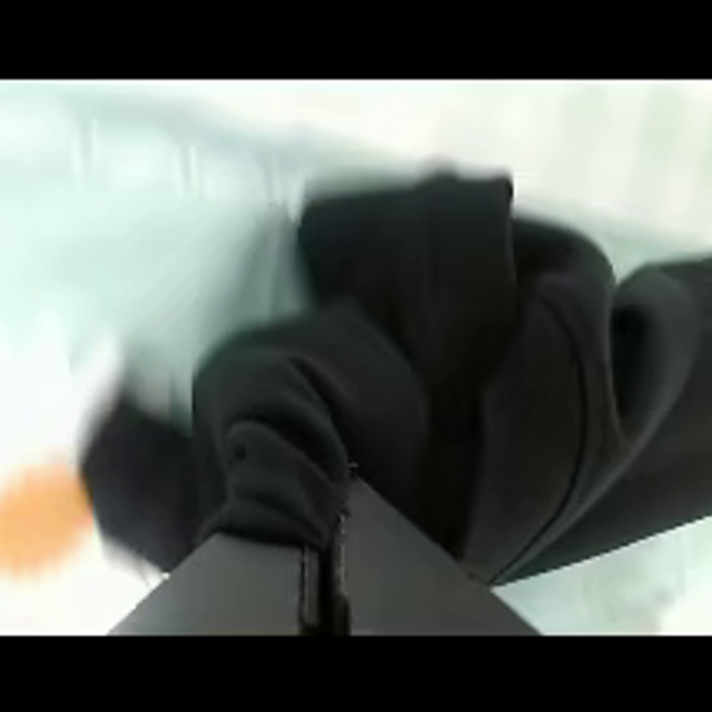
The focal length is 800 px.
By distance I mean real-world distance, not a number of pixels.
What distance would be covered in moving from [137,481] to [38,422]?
1.75 inches

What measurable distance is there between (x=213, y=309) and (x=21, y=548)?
4.02 inches

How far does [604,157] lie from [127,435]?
287mm

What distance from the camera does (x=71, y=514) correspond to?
26.3 centimetres

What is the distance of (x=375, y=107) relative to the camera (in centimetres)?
31.4

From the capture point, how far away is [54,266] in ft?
0.796

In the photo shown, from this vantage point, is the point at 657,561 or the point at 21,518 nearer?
the point at 21,518

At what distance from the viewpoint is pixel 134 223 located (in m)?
0.257

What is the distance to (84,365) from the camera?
0.255m

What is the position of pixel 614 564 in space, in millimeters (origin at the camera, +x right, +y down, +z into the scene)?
(173, 140, 536)

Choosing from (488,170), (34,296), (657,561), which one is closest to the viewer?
(34,296)

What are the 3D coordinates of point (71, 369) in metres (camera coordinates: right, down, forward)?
(-0.091, 0.004, 0.253)

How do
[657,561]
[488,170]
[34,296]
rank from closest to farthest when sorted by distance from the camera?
[34,296], [488,170], [657,561]

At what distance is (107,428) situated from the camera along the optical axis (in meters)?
0.266

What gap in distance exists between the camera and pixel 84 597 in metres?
0.273

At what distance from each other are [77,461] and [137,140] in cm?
10.7

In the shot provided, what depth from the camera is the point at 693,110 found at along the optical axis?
46.5cm

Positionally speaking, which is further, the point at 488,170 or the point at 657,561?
the point at 657,561

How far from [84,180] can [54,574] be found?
13.1cm

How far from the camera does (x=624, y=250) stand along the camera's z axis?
0.452 meters

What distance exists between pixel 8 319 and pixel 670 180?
378 millimetres

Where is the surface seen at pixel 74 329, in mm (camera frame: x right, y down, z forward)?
(-90, -8, 251)

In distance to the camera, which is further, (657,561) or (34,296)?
(657,561)
